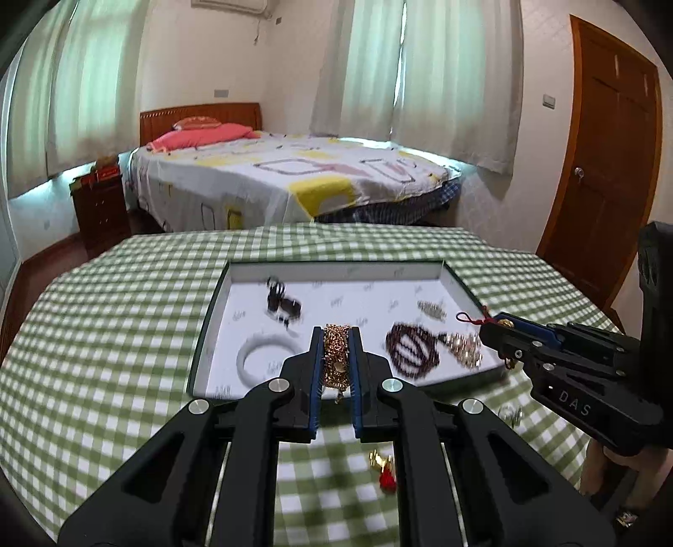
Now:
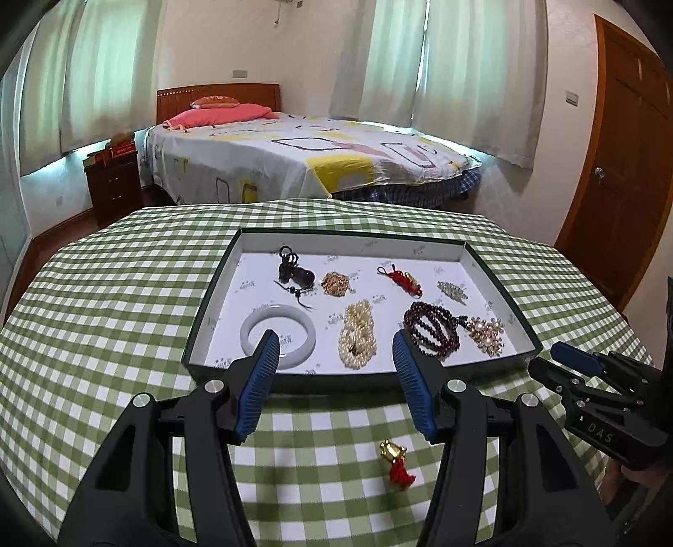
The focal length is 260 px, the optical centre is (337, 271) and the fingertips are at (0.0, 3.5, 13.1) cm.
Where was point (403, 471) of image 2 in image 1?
[391, 478]
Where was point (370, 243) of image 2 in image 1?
[352, 269]
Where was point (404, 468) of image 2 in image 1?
[391, 474]
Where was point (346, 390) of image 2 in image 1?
[335, 409]
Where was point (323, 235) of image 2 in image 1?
[307, 264]
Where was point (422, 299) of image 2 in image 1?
[403, 320]
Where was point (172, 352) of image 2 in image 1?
[175, 382]
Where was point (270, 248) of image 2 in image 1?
[258, 278]
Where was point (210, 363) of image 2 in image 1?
[211, 390]
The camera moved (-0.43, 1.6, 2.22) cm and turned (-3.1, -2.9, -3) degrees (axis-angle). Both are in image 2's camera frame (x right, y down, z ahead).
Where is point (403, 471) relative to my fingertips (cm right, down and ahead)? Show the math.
In image 1: (391, 478)
Lens distortion: too large to triangulate
Depth by eye ≈ 13.3 cm
Right of the camera ≈ 4.5 cm
Down from the camera ≈ 13.5 cm
From the fingertips = (right, down, depth) − fingertips = (4.5, 13.5, 13.3) − (0.0, 3.5, 13.1) = (4.5, 10.0, 0.2) cm
Would closing now pinch that exact spot? no
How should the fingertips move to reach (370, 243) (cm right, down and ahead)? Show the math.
In image 1: (352, 269)
Lens distortion: small
Corrected for the turn = (352, 269) rotated by (3.1, 2.9, 3) degrees = (366, 256)
Shift in y = 256 − 243 = 13 px
Pixels from centre = 256 − 271 = -15 px
Depth = (focal length × move down − pixels from centre × move ahead) / shift = (260 × 1.6 − (-15) × 2.22) / 13 = (416 − (-33.3)) / 13 = 449.3 / 13 = 34.6 cm
Right of the camera = (x − centre x) × depth / focal length = (370 − 337) × 34.6 / 260 = 4.4 cm
Down from the camera = (y − centre y) × depth / focal length = (243 − 271) × 34.6 / 260 = -3.7 cm
From the fingertips = (right, down, depth) − fingertips = (4.4, -3.7, 34.6) − (0.0, 3.5, 13.1) = (4.4, -7.2, 21.5) cm
Would closing now pinch that exact spot? no
